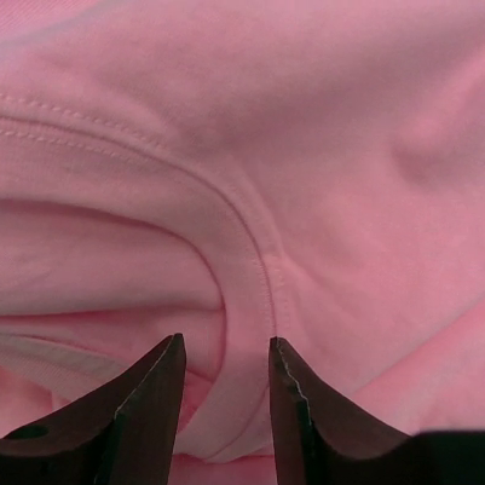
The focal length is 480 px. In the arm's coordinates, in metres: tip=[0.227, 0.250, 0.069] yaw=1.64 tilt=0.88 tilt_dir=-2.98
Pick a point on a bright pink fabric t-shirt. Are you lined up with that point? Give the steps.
Bright pink fabric t-shirt: pixel (386, 186)
Where the gripper would land if it went straight down: (232, 344)
Gap right in the image ≈ 0.050 m
Gap up in the image ≈ 0.053 m
Image right, in the arm's axes = (cos(yaw), sin(yaw)) = (cos(1.64), sin(1.64)) = (-0.069, 0.998)
Image up, in the arm's axes = (-sin(yaw), cos(yaw)) = (-0.998, -0.069)
Move = gap right · image right + gap up · image up = 0.050 · (-0.069, 0.998) + 0.053 · (-0.998, -0.069) = (-0.056, 0.046) m
New position = tip + move = (0.227, 0.250) + (-0.056, 0.046) = (0.171, 0.296) m
Distance to move = √((-0.056)² + 0.046²) = 0.072 m
Lined up (within 0.02 m)? 0.072 ≥ 0.02, so no
